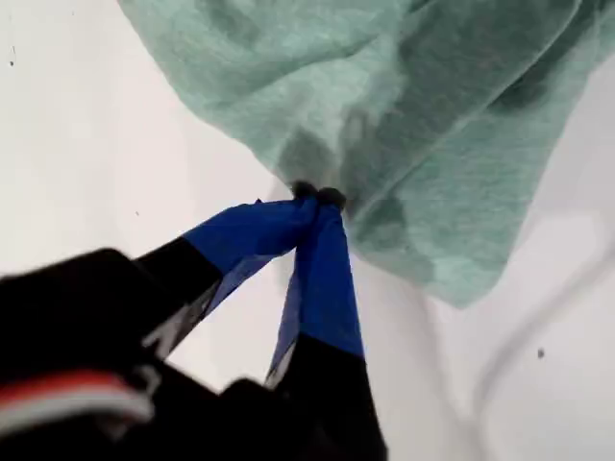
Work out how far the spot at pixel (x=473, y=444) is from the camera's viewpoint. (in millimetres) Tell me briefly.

I'd say 183 mm.

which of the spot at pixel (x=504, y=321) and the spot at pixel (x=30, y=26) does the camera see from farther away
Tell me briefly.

The spot at pixel (x=30, y=26) is further away.

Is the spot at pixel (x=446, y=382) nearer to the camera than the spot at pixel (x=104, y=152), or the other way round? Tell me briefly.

The spot at pixel (x=446, y=382) is closest.

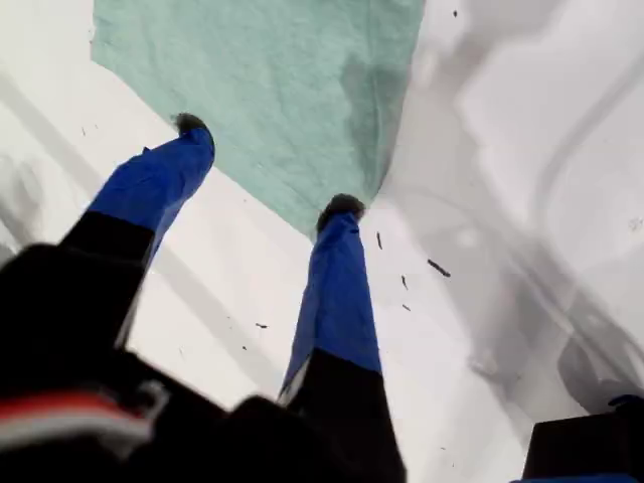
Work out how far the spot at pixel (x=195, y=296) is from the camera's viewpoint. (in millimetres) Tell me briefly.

I'd say 409 mm.

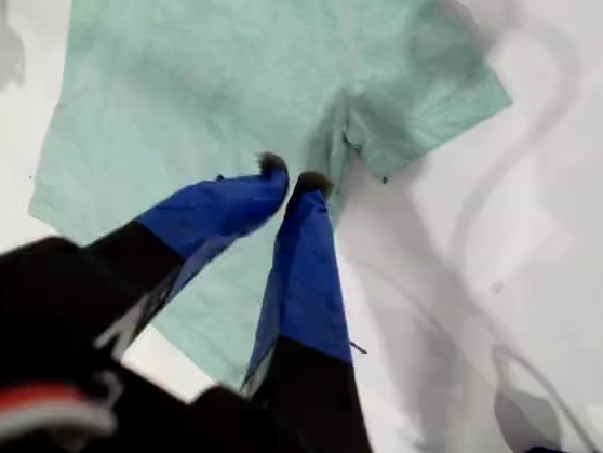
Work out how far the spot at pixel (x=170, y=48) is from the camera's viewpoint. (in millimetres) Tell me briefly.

I'd say 360 mm.

